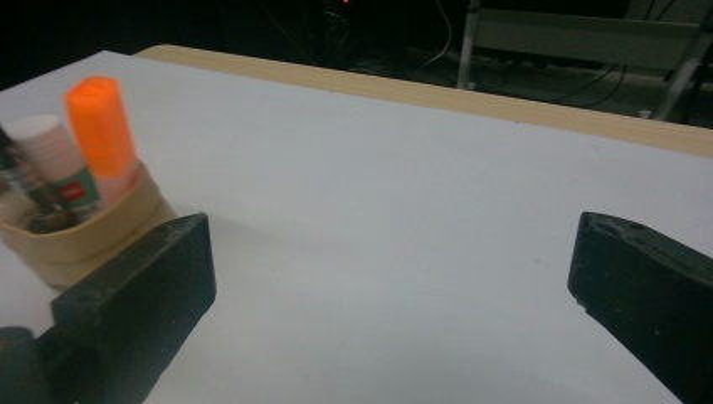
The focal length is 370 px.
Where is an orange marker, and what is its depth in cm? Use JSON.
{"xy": [95, 105], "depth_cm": 15.0}
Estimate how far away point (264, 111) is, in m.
0.390
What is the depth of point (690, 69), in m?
1.206
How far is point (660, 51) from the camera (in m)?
1.228
